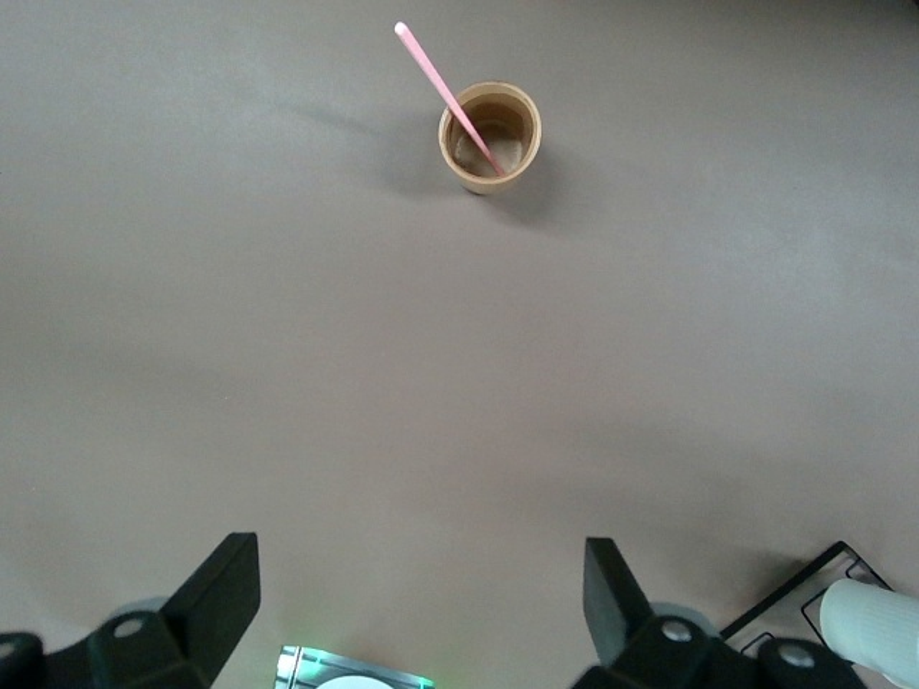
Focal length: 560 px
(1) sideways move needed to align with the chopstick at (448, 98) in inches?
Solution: Right by 0.1 in
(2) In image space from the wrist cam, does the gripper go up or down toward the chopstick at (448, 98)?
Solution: Up
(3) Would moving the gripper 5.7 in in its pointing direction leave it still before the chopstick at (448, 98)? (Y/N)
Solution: Y
